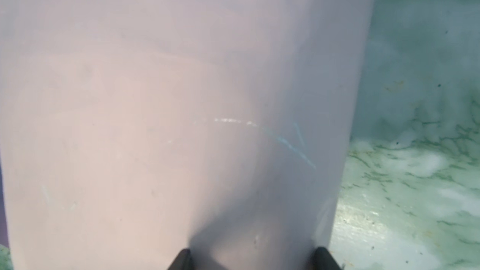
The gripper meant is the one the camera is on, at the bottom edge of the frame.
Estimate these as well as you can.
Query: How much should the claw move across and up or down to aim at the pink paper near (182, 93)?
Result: left 1.9 cm / up 5.9 cm
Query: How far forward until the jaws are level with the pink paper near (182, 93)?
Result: 0.9 cm
